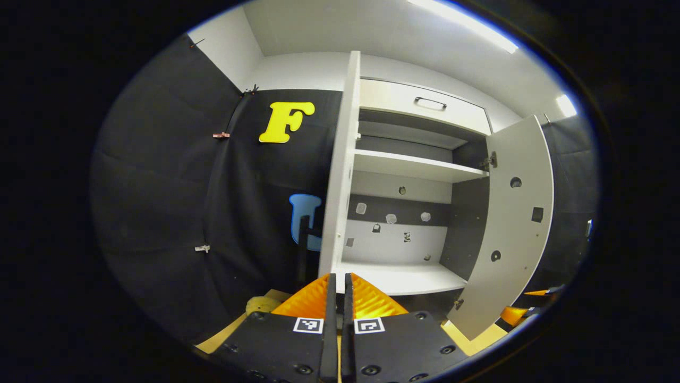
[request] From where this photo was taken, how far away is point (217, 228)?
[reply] ~777 mm
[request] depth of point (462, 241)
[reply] ~535 mm
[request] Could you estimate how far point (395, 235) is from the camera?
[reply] ~718 mm
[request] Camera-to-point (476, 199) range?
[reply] ~485 mm
